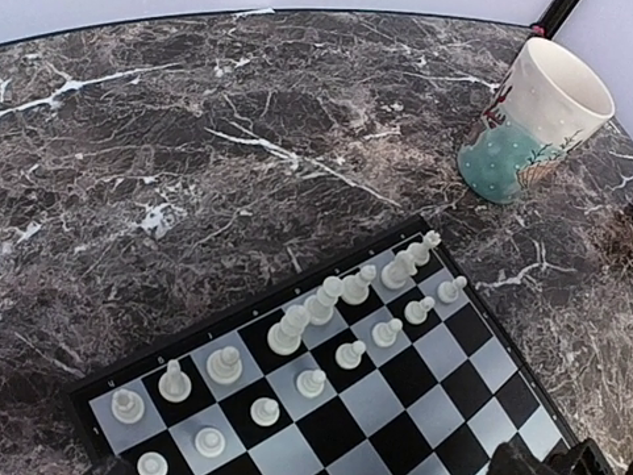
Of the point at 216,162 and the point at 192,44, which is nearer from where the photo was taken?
the point at 216,162

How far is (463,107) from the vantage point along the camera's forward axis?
474 mm

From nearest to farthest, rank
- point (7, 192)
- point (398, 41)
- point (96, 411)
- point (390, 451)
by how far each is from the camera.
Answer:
point (96, 411) → point (390, 451) → point (7, 192) → point (398, 41)

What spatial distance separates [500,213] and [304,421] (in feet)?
0.887

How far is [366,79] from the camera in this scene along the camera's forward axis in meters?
0.446

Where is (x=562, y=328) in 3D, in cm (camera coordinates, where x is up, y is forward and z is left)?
(-7.9, 35.3, -21.7)

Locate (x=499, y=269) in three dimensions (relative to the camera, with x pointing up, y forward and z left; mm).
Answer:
(-27, 365, -157)

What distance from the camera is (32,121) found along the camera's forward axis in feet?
1.019

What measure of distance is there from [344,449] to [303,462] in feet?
0.083

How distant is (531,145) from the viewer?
1.094ft

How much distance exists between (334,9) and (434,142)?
258 mm

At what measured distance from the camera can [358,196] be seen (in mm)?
360

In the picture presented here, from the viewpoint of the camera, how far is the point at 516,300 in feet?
1.158

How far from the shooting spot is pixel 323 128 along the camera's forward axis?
390mm

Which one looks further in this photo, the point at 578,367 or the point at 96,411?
the point at 578,367

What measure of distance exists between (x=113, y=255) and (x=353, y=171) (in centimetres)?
20.1

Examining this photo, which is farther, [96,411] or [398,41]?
[398,41]

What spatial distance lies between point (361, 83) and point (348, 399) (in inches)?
12.35

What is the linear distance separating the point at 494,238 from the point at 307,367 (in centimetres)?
21.8

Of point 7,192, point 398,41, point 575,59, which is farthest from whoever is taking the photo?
point 398,41

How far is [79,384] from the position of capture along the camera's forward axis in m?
0.216

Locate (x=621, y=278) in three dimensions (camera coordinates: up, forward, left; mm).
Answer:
(-43, 413, -331)

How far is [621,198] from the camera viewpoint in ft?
1.617
